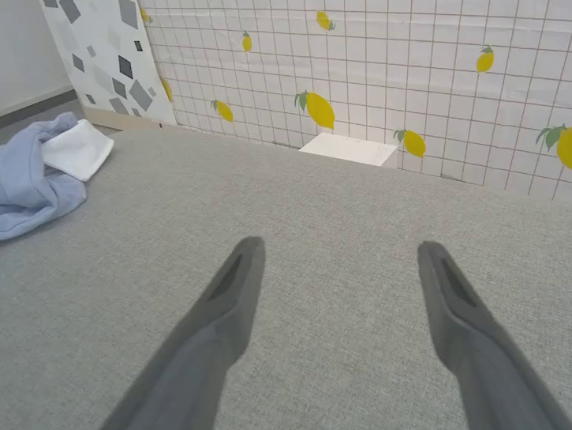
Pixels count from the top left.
- I want the one farther from the camera, the surface at (137,285) or the surface at (167,363).
= surface at (137,285)
- How far back from the lens is the surface at (13,92) in inches? Just the number.
= 71.1
- What is the depth value of the surface at (241,313) in inches? Just the number.
= 3.4
- Which object, the surface at (409,261) or the surface at (332,343), has more distance to the camera?
= surface at (409,261)
- What distance separates the surface at (13,92) from the surface at (241,313) in inches? Just the number.
= 85.1
- Range to the surface at (376,329) in inches? Just the number.
= 9.3
